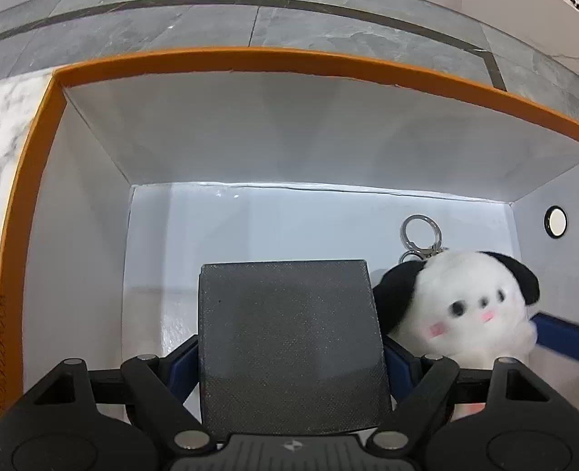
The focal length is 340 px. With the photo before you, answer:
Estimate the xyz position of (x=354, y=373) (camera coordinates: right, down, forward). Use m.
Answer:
(0.023, 0.048, 0.111)

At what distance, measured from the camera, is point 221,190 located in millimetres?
221

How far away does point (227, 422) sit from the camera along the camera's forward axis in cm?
10.0

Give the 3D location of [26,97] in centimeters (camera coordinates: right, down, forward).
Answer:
(-24.5, -13.5, 22.5)

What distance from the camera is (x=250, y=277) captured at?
0.126 meters

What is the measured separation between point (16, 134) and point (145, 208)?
15.8 centimetres

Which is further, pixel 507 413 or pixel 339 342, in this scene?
pixel 339 342

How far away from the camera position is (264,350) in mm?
113

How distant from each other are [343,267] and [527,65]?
15.79 inches

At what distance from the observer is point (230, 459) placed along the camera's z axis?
2.05 inches

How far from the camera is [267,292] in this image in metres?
0.124

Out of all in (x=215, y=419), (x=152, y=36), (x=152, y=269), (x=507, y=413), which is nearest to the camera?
(x=507, y=413)

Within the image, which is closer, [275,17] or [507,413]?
[507,413]

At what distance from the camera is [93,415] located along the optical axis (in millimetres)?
59

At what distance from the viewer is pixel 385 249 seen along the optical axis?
0.220 metres

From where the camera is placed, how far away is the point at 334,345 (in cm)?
11.5

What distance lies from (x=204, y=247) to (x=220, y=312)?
0.094 meters

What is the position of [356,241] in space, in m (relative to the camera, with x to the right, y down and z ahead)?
(0.044, 0.003, 0.220)

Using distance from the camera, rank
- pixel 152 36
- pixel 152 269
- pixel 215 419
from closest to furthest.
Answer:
pixel 215 419
pixel 152 269
pixel 152 36

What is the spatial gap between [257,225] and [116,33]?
93.2cm

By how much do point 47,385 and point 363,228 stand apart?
19.9cm

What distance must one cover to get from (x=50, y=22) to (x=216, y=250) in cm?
122.0

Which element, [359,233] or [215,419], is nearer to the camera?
[215,419]
